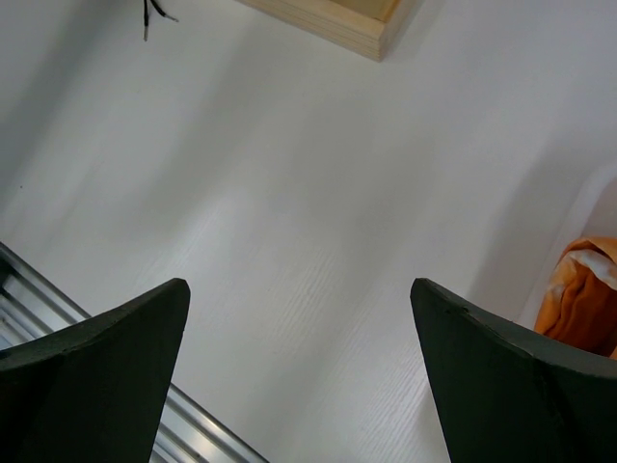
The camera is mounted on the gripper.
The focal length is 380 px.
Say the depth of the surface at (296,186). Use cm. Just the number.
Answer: 44
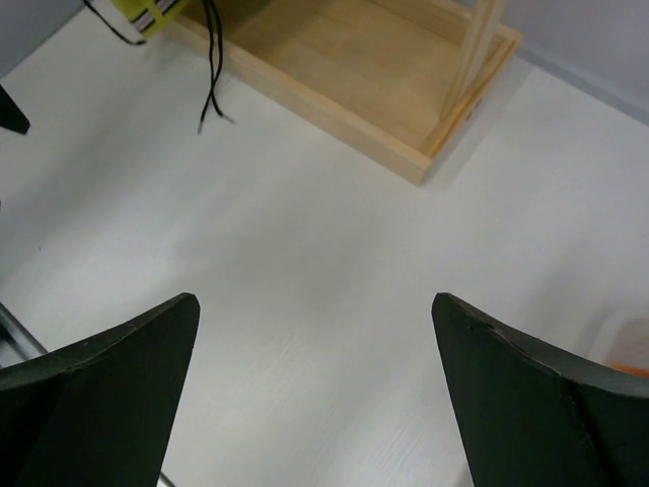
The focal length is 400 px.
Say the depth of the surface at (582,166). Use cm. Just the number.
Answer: 51
